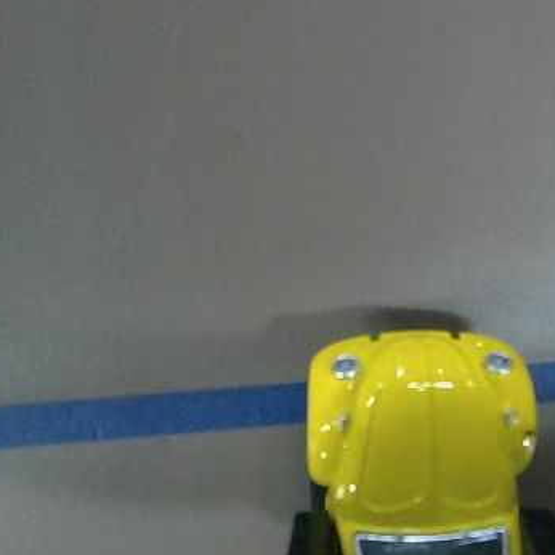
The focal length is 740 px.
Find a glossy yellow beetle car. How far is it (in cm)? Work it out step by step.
Pixel: (421, 414)
Edge pixels: (326, 497), (517, 497)
Apparent size = 517 - 326 = 191 px
Physical size ~ 3.7 cm
Depth = focal length * physical size / apparent size = 740 * 3.7 / 191 = 14.3 cm
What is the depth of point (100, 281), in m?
0.171
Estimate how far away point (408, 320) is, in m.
0.179
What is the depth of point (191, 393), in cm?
17.6
